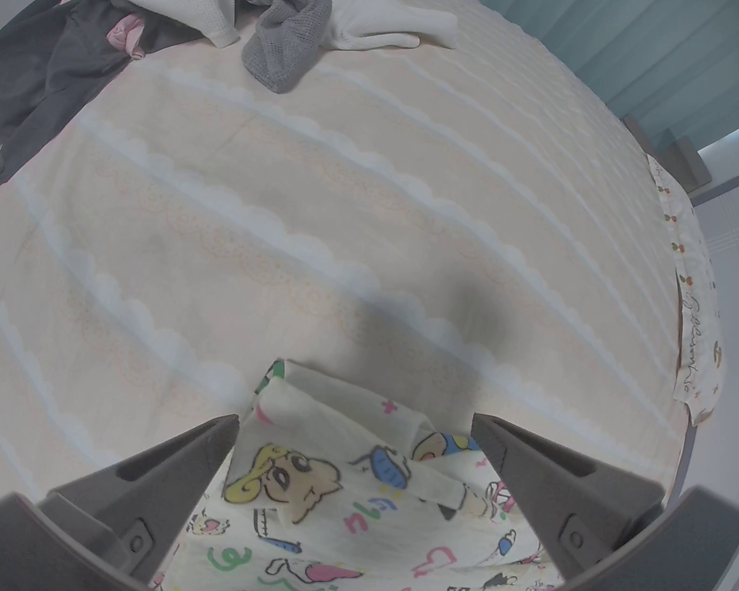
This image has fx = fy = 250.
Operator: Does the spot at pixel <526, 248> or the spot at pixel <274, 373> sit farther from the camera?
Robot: The spot at pixel <526, 248>
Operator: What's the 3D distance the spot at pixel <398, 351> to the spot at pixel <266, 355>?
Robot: Roughly 6.6cm
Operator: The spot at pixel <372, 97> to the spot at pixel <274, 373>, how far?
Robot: Roughly 20.7cm
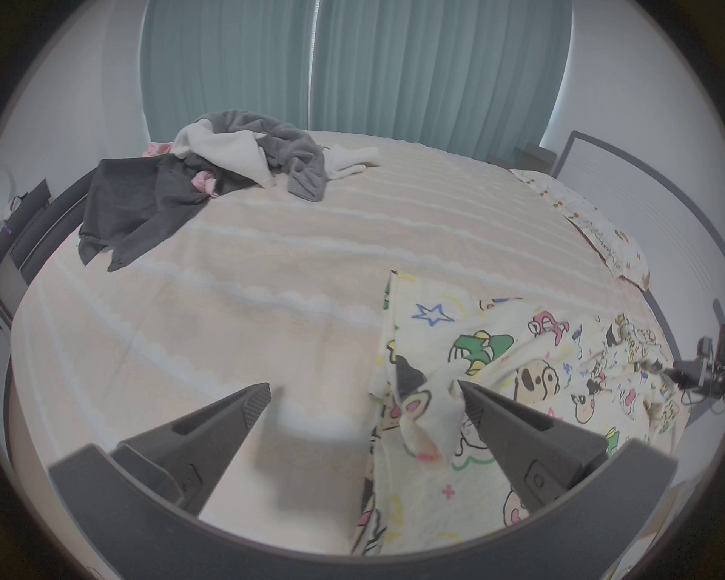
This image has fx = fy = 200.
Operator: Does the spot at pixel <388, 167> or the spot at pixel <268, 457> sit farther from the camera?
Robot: The spot at pixel <388, 167>
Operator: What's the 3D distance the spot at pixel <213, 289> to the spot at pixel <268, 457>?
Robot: Roughly 13.5cm
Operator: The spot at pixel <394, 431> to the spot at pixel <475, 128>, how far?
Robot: Roughly 164.5cm
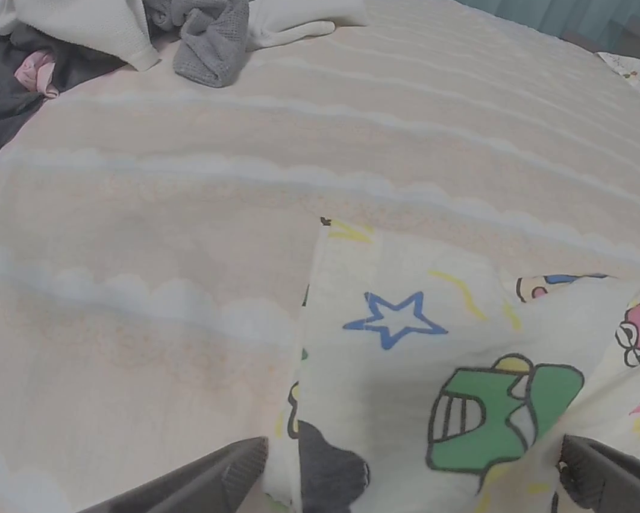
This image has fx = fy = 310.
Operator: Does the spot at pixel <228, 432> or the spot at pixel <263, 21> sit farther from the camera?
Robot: The spot at pixel <263, 21>
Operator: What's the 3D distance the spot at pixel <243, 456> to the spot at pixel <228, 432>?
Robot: Roughly 1.5cm
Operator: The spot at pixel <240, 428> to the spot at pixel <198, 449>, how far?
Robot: Roughly 1.4cm
